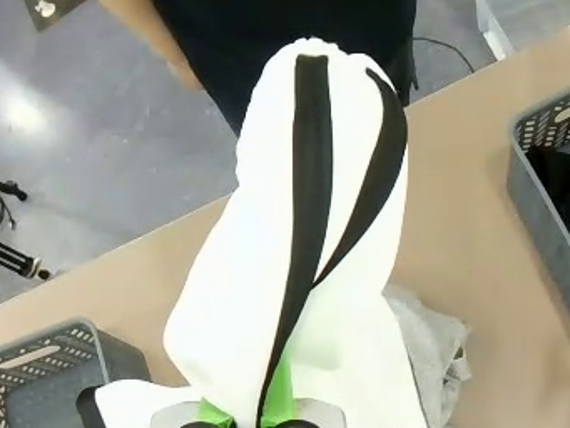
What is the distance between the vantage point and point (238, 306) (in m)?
0.120

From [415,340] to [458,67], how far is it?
4.329 feet

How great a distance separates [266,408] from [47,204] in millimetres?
1880

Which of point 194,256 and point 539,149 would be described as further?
point 194,256

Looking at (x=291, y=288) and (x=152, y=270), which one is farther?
(x=152, y=270)

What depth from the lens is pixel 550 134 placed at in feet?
1.963

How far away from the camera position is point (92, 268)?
0.725m

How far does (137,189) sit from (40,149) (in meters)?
0.424

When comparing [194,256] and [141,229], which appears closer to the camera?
[194,256]

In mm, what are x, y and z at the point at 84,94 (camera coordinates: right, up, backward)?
(-681, 405, -1950)

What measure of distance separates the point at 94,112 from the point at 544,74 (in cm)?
157.2

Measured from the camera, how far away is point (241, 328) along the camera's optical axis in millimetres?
119

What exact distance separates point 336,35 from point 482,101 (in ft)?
0.636

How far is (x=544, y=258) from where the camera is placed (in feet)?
1.992

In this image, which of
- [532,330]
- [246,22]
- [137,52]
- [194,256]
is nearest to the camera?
[532,330]

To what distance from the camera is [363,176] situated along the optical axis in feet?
0.415

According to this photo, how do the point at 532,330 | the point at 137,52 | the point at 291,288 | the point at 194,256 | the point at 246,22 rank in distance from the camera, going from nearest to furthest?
the point at 291,288 → the point at 532,330 → the point at 246,22 → the point at 194,256 → the point at 137,52

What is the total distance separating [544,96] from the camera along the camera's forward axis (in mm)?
670

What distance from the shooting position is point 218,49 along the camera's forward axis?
70.7 centimetres

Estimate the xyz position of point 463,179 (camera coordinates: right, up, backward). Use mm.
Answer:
(202, 37, -660)

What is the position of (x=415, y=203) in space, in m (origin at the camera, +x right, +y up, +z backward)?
(0.146, 0.011, -0.664)

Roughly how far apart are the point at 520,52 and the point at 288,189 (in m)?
0.671

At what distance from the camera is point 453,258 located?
2.084 ft
